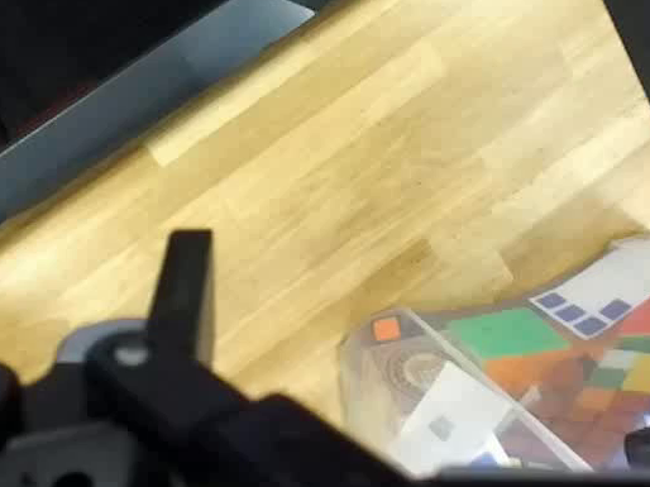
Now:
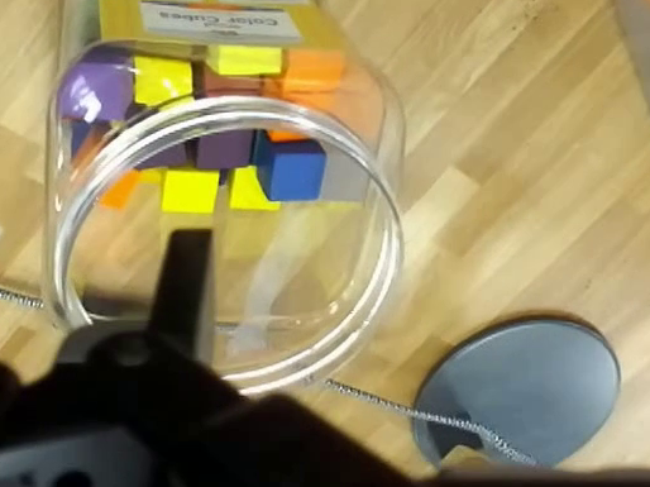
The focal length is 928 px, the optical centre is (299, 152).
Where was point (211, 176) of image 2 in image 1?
out of view
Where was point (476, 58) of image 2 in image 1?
out of view
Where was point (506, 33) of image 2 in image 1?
out of view
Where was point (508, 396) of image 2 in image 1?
out of view
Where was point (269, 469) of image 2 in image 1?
on the gripper
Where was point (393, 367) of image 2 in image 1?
out of view
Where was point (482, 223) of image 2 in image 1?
out of view
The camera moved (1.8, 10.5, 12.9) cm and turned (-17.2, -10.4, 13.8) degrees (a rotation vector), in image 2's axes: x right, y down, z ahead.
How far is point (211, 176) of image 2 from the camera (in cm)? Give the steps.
Same point in image 1: out of view, so can't triangulate
Depth ≈ 43.7 cm
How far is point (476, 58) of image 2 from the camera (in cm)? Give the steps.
Same point in image 1: out of view, so can't triangulate
Depth ≈ 49.8 cm
